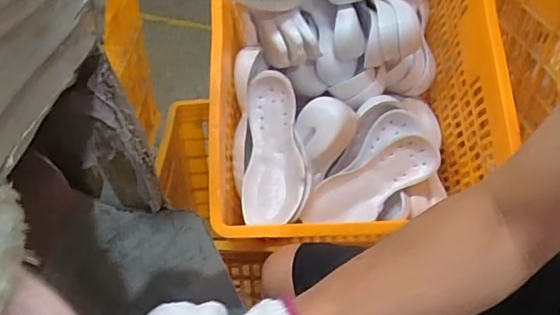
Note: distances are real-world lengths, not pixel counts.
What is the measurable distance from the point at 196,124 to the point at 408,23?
0.570 m

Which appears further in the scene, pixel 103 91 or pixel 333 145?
pixel 333 145

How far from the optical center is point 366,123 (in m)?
0.954

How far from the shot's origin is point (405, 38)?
943 millimetres

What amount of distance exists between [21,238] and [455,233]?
0.283 meters

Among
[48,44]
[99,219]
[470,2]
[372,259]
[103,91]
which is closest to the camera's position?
[48,44]

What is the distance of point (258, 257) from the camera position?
82.2cm

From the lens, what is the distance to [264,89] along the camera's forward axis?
927 mm

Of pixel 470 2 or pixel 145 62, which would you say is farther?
pixel 145 62

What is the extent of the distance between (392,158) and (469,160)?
138 millimetres

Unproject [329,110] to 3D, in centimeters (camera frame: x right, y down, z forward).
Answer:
(9.2, -8.7, 90.0)

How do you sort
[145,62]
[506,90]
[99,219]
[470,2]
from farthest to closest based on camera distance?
[145,62], [470,2], [506,90], [99,219]

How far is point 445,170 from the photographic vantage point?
1.024m

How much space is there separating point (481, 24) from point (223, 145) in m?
0.489

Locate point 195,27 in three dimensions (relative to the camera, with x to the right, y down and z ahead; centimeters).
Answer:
(-45.0, -68.7, 253.4)

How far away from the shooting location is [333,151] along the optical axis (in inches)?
36.09

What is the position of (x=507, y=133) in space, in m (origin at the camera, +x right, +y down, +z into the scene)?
(0.351, -0.038, 0.751)

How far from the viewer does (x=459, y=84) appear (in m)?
0.918

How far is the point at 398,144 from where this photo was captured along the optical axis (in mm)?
929

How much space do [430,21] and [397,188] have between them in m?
0.420

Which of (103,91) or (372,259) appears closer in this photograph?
(372,259)

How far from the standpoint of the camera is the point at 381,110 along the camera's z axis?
3.128ft

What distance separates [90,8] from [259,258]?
0.537m
